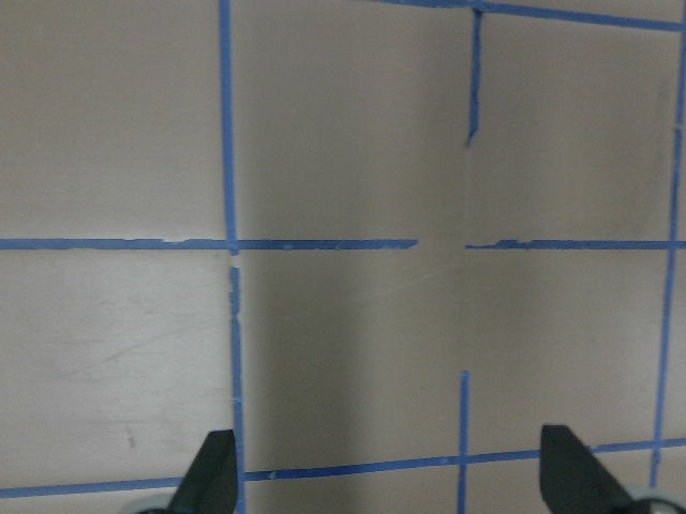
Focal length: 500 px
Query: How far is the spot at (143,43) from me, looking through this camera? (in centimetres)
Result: Approximately 44.2 centimetres
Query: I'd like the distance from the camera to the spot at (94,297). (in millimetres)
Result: Approximately 461 millimetres
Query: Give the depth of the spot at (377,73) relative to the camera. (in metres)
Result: Approximately 0.481 metres
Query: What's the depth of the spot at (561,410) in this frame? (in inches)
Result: Approximately 22.1 inches
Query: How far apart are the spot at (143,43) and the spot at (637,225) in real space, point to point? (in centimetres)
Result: Approximately 53.8 centimetres
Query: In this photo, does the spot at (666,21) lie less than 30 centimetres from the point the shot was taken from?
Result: No
